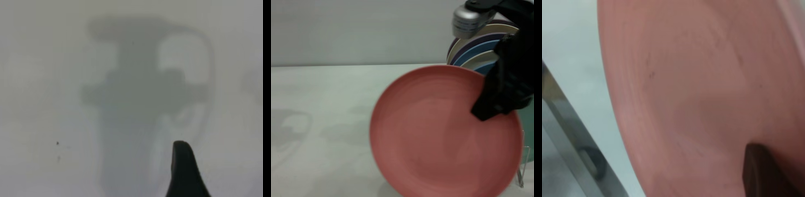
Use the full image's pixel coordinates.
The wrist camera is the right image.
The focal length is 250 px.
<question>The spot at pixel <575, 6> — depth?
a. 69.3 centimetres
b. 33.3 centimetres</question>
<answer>b</answer>
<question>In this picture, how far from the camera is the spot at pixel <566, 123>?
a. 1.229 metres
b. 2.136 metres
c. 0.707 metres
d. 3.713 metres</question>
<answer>c</answer>
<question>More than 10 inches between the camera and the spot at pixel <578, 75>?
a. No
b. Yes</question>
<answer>b</answer>
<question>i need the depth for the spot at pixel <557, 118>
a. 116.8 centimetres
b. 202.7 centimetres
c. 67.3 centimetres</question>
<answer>c</answer>
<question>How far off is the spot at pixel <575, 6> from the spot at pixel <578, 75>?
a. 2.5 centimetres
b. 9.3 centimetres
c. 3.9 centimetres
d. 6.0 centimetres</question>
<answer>b</answer>
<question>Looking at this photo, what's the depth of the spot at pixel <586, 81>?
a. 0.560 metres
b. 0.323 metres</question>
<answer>b</answer>
